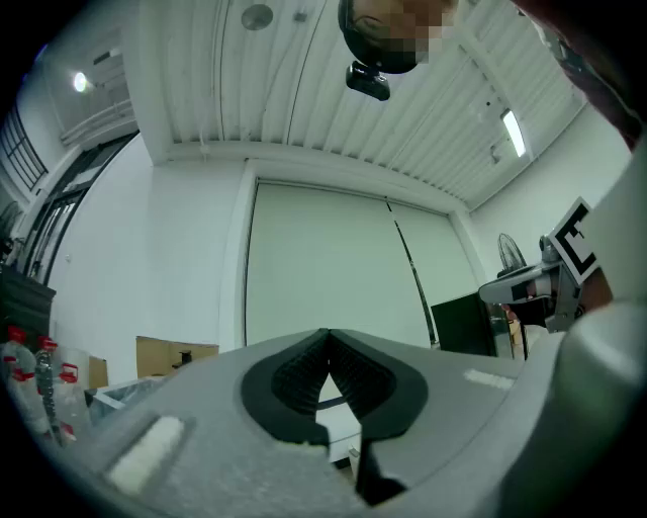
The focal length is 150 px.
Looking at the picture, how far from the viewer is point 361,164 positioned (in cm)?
172.5

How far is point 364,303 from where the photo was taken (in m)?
1.262

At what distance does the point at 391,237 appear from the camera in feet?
5.642

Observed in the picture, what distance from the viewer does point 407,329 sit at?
127.9 cm

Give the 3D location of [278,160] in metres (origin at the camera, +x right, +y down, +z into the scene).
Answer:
(-0.490, -1.006, 1.422)

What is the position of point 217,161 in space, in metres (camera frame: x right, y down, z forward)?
(-1.090, -0.960, 1.218)

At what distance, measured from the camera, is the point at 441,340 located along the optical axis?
2.663 feet

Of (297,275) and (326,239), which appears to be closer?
(297,275)

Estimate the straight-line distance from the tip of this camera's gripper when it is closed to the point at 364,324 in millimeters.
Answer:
1233

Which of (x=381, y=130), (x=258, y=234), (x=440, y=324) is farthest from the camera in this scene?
(x=381, y=130)

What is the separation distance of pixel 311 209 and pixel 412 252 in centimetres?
130.9

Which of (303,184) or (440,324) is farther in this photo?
(303,184)

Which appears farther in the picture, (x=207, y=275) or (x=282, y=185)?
(x=282, y=185)

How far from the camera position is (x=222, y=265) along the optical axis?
2.832 ft

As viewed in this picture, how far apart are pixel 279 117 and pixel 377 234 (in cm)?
161.4

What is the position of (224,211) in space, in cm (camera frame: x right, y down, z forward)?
(-76.2, -33.3, 101.9)

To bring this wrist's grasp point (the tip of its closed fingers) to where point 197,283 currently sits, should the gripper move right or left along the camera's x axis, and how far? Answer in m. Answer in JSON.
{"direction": "left", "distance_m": 0.785}

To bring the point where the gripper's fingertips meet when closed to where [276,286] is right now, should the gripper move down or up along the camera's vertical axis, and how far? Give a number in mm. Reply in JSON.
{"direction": "down", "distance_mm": 182}

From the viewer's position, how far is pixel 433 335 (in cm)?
132.8

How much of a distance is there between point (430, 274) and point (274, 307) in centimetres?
179.1

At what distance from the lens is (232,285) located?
2.726ft

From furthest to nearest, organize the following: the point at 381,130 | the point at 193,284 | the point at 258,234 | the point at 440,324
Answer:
1. the point at 381,130
2. the point at 258,234
3. the point at 440,324
4. the point at 193,284

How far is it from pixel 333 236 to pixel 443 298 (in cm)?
157.8

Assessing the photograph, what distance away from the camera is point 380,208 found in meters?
1.890

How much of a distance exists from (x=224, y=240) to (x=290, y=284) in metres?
0.574

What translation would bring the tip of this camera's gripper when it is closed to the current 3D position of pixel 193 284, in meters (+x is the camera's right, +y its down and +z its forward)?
(-0.811, 0.126, 0.645)

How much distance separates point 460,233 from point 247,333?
11.623ft
